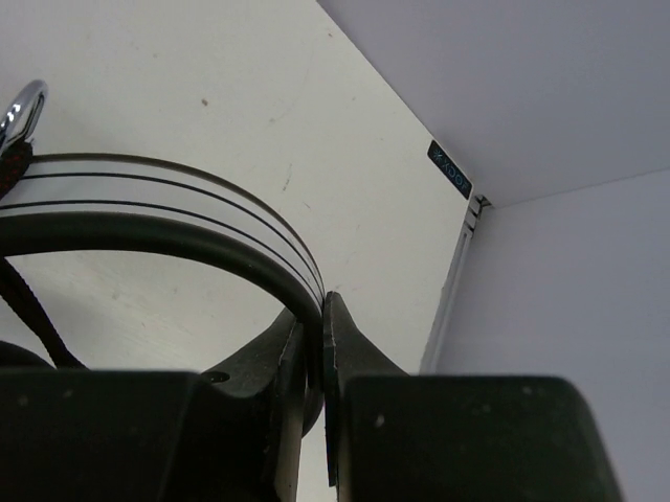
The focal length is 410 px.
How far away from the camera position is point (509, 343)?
0.537 m

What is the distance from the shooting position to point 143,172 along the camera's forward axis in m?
0.088

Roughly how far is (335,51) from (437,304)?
1.169 ft

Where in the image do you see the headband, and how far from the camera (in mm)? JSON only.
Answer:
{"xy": [209, 225], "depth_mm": 90}

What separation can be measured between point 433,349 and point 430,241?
0.153 m

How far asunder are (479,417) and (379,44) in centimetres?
56.5

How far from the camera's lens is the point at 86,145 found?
0.324 m

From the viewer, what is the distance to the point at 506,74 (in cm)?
49.0

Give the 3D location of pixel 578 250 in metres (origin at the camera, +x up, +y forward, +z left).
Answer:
(0.009, 0.542, -0.324)

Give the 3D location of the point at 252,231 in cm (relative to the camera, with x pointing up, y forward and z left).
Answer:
(0.6, 9.9, 2.0)

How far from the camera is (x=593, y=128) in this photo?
0.506m

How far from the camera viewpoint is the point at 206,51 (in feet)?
1.306

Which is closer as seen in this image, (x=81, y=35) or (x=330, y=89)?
(x=81, y=35)

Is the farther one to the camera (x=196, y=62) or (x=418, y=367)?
(x=418, y=367)

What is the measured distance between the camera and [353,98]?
20.25 inches

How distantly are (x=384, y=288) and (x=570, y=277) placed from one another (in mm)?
245

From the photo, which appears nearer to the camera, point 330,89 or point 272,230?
point 272,230

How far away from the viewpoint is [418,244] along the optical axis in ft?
1.834
